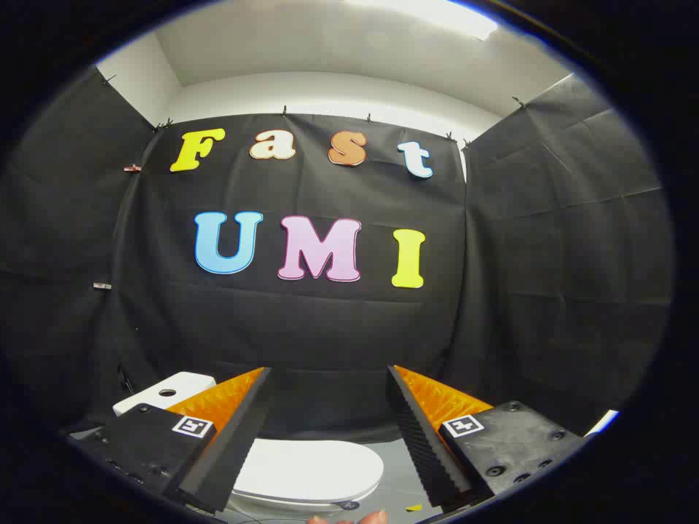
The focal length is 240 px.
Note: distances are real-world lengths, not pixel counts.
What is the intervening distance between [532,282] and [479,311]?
1.053ft

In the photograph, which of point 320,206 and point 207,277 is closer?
point 207,277

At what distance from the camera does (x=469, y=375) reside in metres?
0.916

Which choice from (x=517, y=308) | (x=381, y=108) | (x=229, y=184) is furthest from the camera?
(x=381, y=108)

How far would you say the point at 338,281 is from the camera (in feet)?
3.276

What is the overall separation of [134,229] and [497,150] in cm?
194.8

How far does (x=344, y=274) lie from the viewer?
1.008 m

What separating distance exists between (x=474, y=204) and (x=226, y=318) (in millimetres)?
1365

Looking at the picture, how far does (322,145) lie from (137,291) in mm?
1268

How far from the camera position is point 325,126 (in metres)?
1.126

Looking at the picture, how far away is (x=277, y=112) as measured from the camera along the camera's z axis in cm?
110.6

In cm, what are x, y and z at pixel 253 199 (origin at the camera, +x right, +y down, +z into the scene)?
(-43.2, -33.4, 98.8)

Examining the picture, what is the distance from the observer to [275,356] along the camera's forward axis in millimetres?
899

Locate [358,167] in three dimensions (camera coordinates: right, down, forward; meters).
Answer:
(0.052, -0.547, 1.111)

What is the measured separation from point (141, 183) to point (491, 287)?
191.0cm

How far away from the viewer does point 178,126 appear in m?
0.958

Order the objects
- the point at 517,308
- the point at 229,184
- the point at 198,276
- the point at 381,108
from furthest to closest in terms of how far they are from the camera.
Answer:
1. the point at 381,108
2. the point at 229,184
3. the point at 198,276
4. the point at 517,308

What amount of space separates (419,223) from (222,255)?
0.920 meters

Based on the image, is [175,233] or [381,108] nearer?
[175,233]

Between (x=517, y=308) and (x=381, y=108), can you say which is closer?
(x=517, y=308)

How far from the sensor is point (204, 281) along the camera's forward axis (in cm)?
88.8

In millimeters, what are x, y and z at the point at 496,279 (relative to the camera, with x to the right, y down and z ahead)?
(669, 80, 930)

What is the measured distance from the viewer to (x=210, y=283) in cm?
89.1
